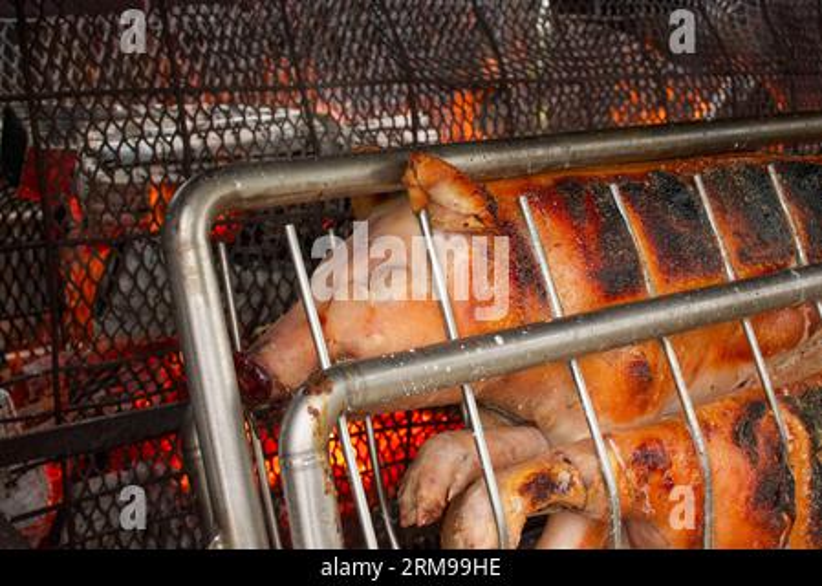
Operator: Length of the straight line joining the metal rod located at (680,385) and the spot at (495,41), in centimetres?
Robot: About 66.0 cm.
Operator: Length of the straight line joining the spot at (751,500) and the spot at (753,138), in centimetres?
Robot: About 33.3 cm.
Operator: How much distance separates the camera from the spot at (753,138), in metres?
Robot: About 1.326 m.
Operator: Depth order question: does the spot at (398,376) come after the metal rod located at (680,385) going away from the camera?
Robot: No.
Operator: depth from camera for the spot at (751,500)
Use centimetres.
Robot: About 129.4 cm.
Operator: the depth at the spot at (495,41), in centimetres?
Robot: About 174.9 cm.
